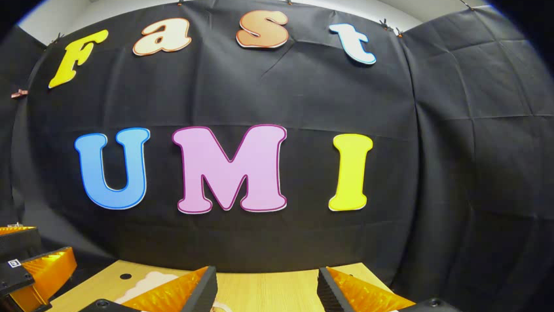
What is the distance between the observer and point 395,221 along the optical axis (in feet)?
2.484

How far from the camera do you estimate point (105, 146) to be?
54.1 cm

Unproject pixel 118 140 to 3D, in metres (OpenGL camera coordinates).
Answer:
(-0.522, 0.076, -0.552)

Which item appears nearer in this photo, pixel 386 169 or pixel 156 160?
pixel 156 160

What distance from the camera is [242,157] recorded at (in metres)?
0.640

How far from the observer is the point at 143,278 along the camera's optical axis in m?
0.553

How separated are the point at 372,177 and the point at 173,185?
706 millimetres

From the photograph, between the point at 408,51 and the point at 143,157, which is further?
the point at 408,51

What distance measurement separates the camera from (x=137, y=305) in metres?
0.060

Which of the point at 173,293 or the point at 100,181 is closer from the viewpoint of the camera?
the point at 173,293

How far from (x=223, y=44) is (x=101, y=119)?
533 millimetres

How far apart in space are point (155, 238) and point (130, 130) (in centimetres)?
45.0

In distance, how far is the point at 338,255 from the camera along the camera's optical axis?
730 millimetres

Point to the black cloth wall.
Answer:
(464, 167)

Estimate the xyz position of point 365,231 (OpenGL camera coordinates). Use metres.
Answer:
(0.357, -0.326, -0.733)

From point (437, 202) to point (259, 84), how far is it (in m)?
0.877

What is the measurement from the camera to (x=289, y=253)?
0.700 meters

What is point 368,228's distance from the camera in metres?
0.735
